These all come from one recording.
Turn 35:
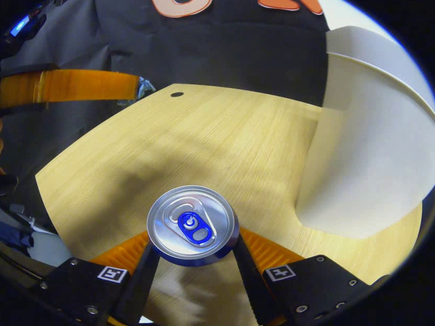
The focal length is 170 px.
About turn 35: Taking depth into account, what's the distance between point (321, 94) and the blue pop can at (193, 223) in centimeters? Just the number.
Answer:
57
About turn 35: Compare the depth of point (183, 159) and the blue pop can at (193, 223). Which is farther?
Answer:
point (183, 159)
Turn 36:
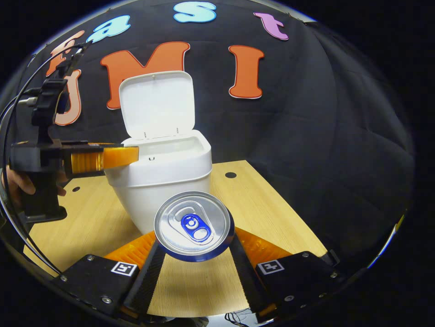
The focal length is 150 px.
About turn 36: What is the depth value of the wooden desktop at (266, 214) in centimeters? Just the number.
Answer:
41
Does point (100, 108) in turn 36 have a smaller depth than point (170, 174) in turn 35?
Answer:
No
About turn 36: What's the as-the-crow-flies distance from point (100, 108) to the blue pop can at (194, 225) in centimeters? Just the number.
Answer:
65
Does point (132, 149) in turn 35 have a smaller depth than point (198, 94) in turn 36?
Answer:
Yes
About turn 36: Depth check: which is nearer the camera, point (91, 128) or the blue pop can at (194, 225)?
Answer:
blue pop can at (194, 225)
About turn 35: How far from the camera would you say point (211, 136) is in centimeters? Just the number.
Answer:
38
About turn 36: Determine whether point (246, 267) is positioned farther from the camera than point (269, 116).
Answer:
No
